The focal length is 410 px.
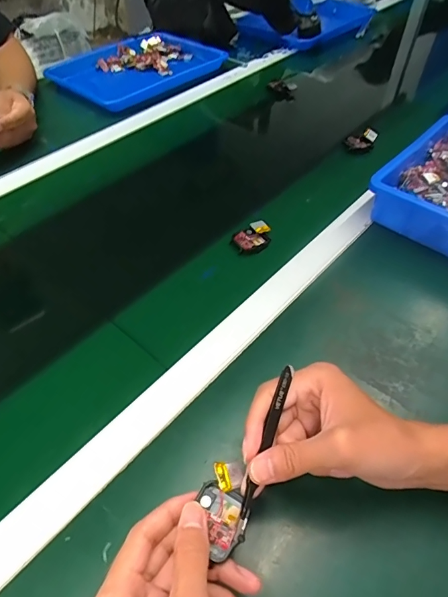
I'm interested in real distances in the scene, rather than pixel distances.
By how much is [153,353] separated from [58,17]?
2196 millimetres

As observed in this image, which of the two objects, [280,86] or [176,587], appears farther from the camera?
[280,86]

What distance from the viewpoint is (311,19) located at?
962 mm

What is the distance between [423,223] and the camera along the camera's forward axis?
489mm

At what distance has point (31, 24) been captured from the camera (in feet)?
6.23

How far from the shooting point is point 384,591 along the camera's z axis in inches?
11.49

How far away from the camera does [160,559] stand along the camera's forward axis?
10.50 inches

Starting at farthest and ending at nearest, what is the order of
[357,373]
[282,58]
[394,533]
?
1. [282,58]
2. [357,373]
3. [394,533]

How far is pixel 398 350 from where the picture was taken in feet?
1.39

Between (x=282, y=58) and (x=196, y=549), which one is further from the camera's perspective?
(x=282, y=58)

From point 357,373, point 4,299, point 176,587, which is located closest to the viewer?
point 176,587

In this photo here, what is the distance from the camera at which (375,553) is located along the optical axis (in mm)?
305

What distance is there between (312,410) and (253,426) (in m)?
0.05

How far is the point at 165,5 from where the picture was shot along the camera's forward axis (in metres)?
0.99

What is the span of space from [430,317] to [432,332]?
2.2 cm

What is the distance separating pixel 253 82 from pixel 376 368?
1.13 meters

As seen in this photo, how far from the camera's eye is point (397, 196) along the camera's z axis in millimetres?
492

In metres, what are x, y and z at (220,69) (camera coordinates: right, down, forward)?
(-0.008, -0.517, 0.922)

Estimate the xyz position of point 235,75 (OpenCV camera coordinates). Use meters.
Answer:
(0.026, -0.487, 0.892)

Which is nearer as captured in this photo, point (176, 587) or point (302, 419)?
point (176, 587)

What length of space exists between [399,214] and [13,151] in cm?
65.4

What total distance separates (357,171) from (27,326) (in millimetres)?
832

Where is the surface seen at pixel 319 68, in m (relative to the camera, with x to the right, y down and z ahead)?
(0.310, -0.746, 1.326)
